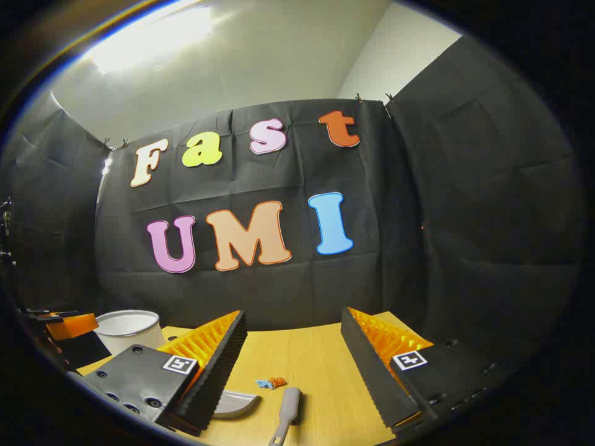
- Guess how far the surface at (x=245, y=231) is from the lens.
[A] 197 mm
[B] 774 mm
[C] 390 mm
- B
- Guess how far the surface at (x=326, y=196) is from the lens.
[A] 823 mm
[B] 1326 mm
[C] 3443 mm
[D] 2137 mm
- A
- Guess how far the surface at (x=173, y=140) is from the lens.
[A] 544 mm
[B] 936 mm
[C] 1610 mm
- B
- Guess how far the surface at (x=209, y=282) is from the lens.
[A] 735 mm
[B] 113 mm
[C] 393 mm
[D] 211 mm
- A
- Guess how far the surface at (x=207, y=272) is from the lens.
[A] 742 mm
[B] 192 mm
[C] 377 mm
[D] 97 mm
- A
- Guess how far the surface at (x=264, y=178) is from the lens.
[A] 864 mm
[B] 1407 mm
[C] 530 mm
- A
